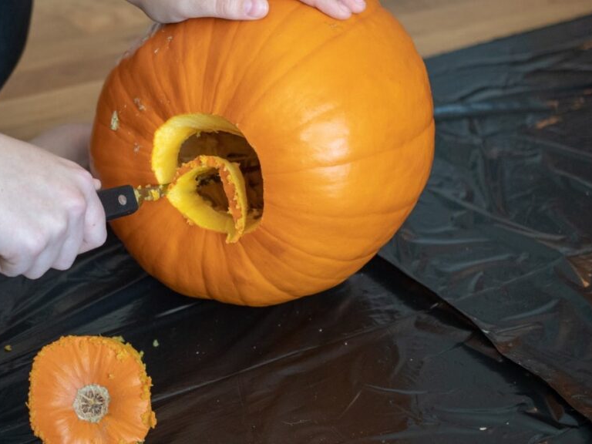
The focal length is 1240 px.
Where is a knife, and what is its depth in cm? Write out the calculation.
Position in the image: (128, 199)
Endpoints: (102, 205), (167, 187)
Size in pixels = √((167 - 102)² + (205 - 187)²) = 67 px
Actual size ≈ 5.0 cm
Depth = focal length × actual size / size in pixels = 1240 × 5.0 / 67 = 92.5 cm
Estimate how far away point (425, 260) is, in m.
1.057
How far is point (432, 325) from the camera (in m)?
0.996
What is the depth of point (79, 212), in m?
0.837
